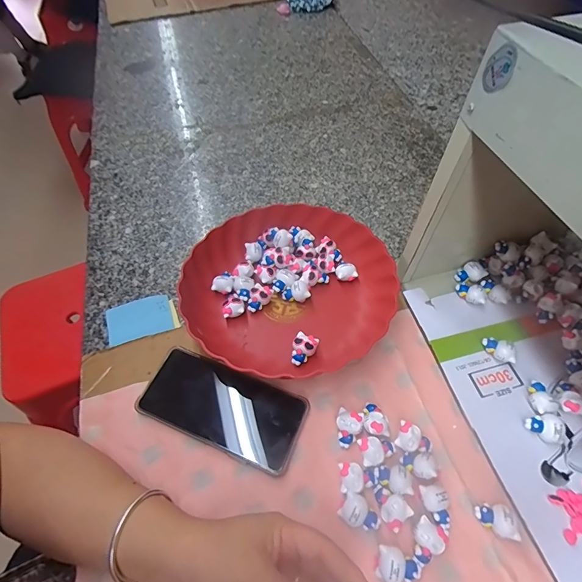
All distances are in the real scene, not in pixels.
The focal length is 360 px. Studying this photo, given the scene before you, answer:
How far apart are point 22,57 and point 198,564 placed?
2174mm

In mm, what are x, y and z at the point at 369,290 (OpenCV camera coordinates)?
(94, -1, 436)

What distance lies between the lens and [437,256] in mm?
421

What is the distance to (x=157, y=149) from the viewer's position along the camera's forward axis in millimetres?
619

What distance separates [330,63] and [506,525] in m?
0.82

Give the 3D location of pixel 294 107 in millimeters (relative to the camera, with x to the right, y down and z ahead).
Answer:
(6, -347, 683)

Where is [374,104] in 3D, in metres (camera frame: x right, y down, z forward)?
(0.157, -0.349, 0.679)

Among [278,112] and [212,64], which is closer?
[278,112]

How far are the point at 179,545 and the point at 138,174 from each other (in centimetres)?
52.2

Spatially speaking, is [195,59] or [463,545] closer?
[463,545]

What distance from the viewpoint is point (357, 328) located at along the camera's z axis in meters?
0.41

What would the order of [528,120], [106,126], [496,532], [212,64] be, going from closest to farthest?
[528,120], [496,532], [106,126], [212,64]

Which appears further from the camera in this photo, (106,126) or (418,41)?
(418,41)

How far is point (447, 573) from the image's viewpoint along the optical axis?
0.30 m

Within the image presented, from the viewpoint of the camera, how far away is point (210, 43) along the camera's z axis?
80.5cm

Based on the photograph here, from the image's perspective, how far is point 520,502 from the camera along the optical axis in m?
0.32

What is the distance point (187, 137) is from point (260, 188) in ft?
0.61

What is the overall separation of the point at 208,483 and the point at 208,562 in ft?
0.32

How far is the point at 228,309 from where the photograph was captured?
421 mm

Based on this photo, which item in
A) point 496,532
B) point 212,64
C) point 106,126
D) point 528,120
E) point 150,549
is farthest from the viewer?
point 212,64

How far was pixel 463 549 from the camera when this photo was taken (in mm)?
309

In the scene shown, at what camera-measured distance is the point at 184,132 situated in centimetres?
64.3

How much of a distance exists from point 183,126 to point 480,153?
530 millimetres
